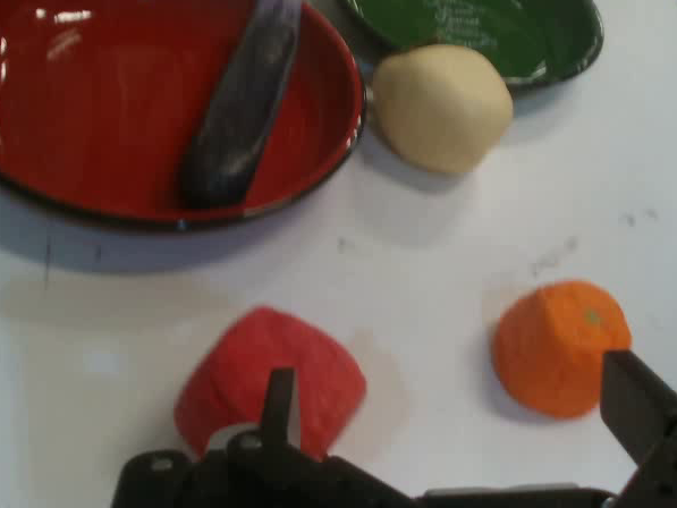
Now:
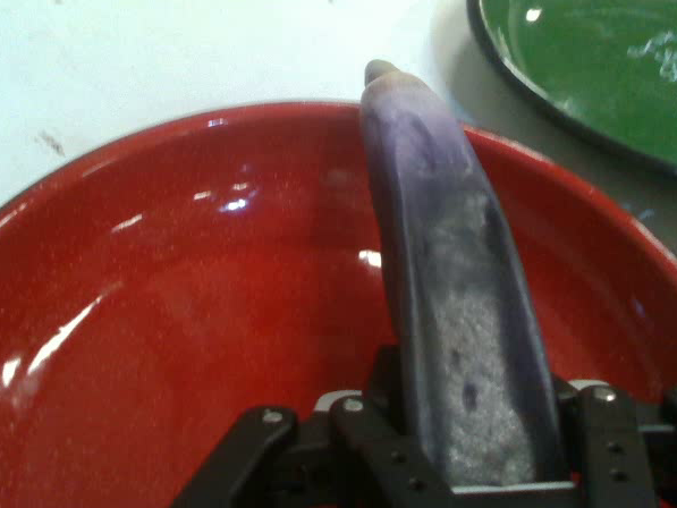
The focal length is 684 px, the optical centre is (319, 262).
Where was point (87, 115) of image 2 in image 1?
out of view
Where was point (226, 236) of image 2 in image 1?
[148, 15]
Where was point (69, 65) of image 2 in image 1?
out of view
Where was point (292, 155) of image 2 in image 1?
out of view
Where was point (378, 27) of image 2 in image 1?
out of view
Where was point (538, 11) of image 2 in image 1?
out of view
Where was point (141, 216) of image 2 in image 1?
out of view
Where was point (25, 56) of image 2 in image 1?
out of view
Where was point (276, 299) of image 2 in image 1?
[164, 50]
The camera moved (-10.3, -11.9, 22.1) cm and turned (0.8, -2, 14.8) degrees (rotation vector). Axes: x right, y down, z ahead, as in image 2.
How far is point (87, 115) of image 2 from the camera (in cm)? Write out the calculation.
In image 1: out of view, so can't triangulate
Estimated depth ≈ 30.6 cm
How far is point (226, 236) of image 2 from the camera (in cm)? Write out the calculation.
In image 1: (148, 15)
Lens distortion: small
Corrected for the turn = (148, 15) rotated by (-0.8, 2, -14.8) degrees = (118, 76)
Shift in y = 76 − 236 = -160 px
Pixels from centre = 76 − 262 = -186 px
Depth = (focal length × move down − pixels from centre × move ahead) / shift = (684 × (-11.9) − (-186) × 22.1) / (-160) = (-8139.6 − (-4110.6)) / (-160) = -4029 / (-160) = 25.2 cm
